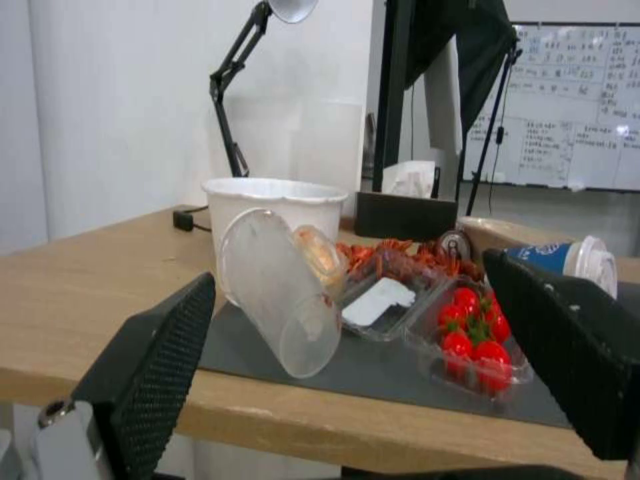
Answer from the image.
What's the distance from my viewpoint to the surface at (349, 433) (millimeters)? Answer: 216 millimeters.
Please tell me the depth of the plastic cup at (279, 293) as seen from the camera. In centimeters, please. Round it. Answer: 26 centimeters.
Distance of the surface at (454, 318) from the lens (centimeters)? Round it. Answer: 33 centimeters.
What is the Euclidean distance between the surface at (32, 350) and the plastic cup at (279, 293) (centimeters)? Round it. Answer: 21 centimeters.
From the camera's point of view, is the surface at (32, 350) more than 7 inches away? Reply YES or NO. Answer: YES.
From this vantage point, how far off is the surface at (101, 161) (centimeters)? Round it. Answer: 89 centimeters.
